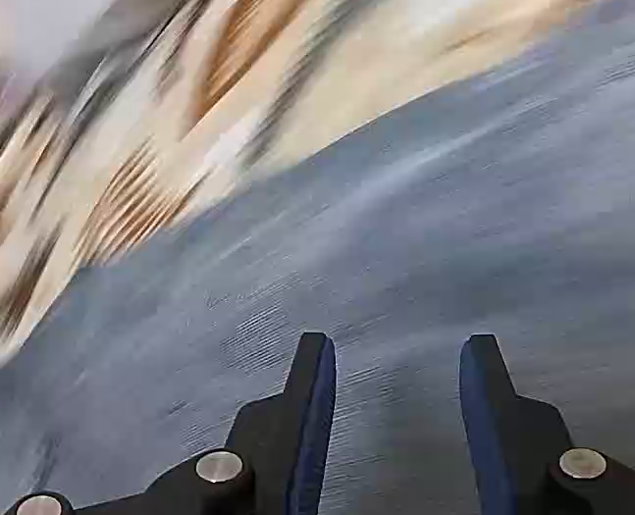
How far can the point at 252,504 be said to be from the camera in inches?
3.24

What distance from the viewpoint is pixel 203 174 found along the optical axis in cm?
36.7

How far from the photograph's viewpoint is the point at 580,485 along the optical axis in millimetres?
74

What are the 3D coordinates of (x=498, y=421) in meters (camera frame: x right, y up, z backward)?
(0.029, -0.027, -0.094)

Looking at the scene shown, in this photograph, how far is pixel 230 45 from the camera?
0.438m

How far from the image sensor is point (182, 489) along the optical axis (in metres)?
0.081

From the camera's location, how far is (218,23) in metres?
0.475

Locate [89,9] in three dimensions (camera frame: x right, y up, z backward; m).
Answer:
(-0.248, 0.254, -0.574)

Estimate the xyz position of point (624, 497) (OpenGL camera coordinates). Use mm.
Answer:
(40, -34, -70)

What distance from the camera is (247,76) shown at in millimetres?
390

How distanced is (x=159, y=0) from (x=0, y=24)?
0.766 feet

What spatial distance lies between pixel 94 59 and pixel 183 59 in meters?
0.183

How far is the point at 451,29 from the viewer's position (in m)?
0.260

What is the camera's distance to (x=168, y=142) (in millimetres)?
433
